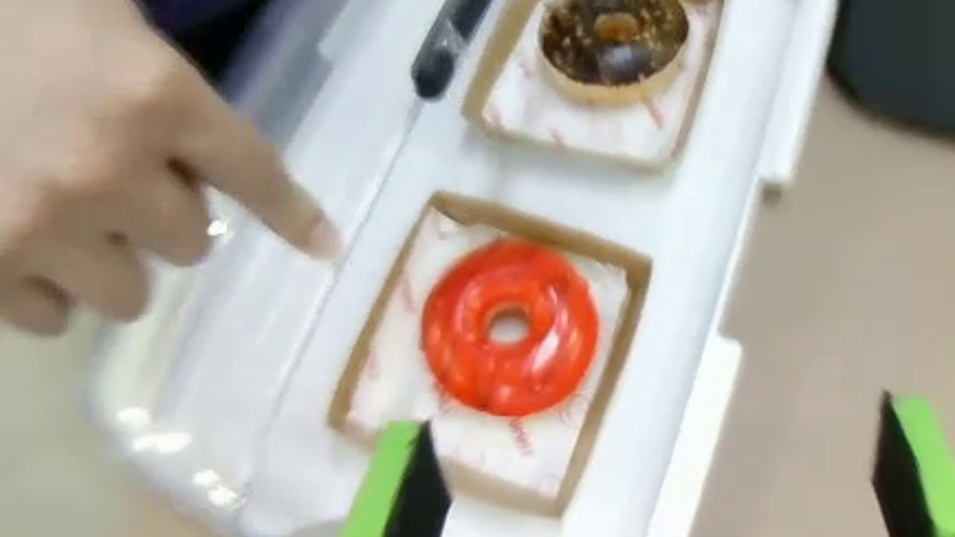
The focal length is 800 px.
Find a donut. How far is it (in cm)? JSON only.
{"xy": [531, 373], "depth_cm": 37.9}
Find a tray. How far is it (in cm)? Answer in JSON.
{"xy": [212, 392], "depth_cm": 41.3}
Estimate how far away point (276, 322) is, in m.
0.433
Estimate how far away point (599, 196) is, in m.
0.459
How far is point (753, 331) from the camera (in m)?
0.427
